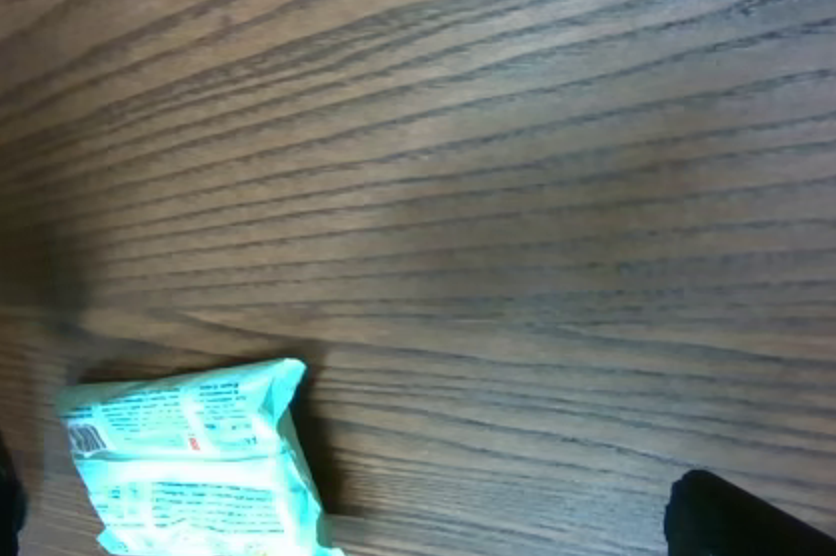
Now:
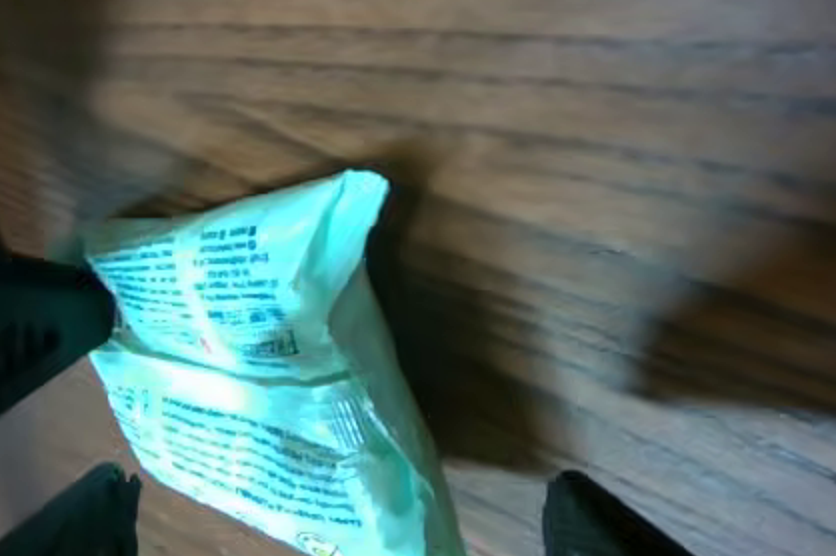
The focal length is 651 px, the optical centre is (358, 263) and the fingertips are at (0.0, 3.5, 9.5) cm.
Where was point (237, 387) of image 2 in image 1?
[214, 466]
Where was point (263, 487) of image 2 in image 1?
[224, 522]
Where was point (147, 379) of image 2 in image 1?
[138, 473]
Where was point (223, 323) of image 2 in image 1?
[214, 430]
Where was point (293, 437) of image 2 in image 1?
[247, 489]
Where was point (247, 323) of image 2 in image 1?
[229, 430]
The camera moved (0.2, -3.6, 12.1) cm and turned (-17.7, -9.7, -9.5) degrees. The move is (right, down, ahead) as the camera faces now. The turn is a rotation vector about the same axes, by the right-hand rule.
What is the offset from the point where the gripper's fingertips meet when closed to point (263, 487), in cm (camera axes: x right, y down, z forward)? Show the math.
In image 1: (224, 522)
Lens distortion: small
Corrected for the turn = (224, 522) rotated by (17.7, 9.7, 9.5) degrees = (320, 291)
Shift in y = 291 - 487 = -196 px
Pixels from centre = 291 - 263 = 28 px
Depth = (focal length * move down - pixels from centre * move ahead) / shift = (651 * (-3.6) - 28 * 12.1) / (-196) = (-2343.6 - 338.8) / (-196) = -2682.4 / (-196) = 13.7 cm
Right of the camera = (x - centre x) * depth / focal length = (263 - 358) * 13.7 / 651 = -2.0 cm
Down from the camera = (y - centre y) * depth / focal length = (487 - 263) * 13.7 / 651 = 4.7 cm
Offset = (right, down, depth) - fingertips = (-2.0, 4.7, 13.7) - (0.0, 3.5, 9.5) = (-2.0, 1.2, 4.2) cm
Between the fingers? no
